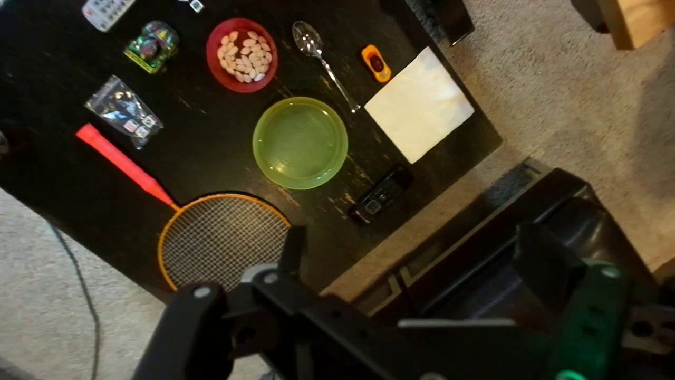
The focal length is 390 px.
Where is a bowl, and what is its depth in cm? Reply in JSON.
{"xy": [213, 60], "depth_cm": 70.1}
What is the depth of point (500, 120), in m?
1.211
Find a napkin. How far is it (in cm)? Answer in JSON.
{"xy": [421, 105], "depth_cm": 77.3}
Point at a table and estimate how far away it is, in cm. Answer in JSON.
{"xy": [211, 159], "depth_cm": 77.3}
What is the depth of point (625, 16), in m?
0.439
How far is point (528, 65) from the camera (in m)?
1.164
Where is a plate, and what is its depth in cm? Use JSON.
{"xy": [300, 143], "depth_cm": 77.9}
